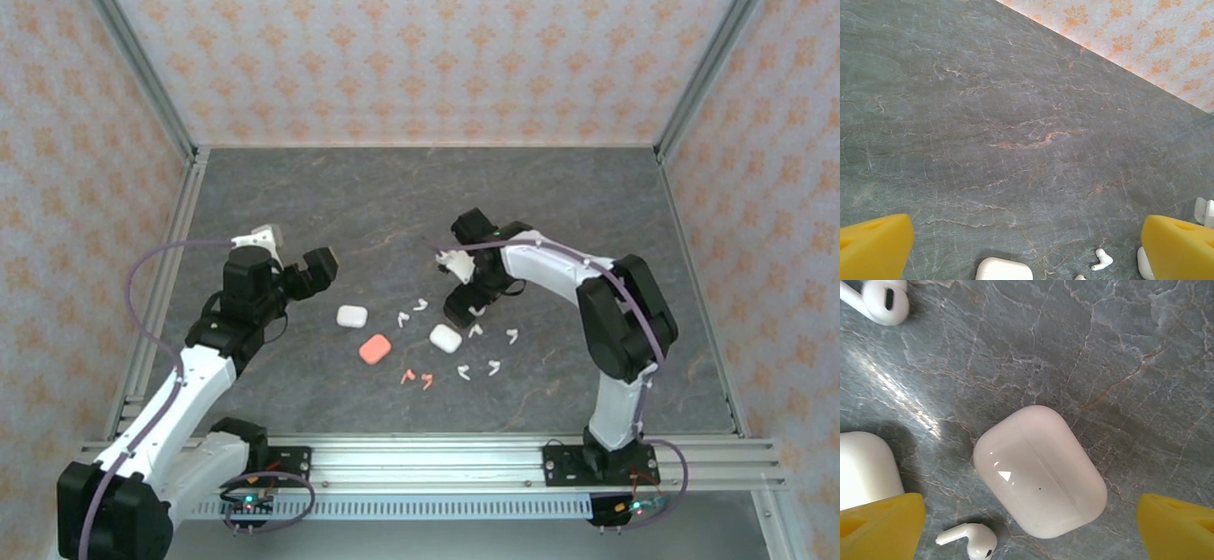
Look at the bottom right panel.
* **fingertip distance (the closed white charging case seen at (1038, 472)):** 14 mm
